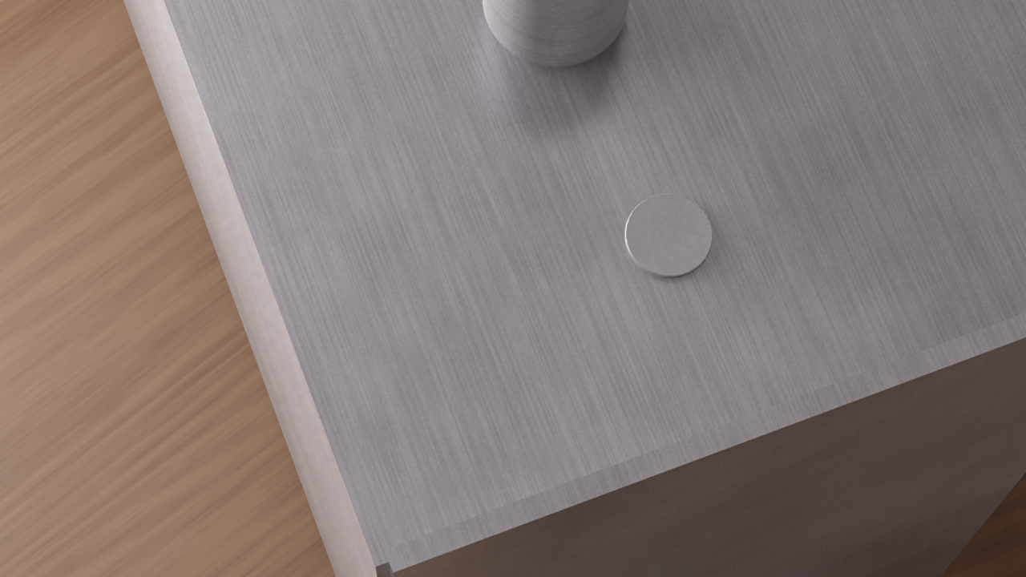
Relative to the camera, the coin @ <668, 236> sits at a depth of 65.7 centimetres.
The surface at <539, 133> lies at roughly 66.8 centimetres from the camera.
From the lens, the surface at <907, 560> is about 93.0 centimetres away.
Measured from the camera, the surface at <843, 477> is 73.5 centimetres away.
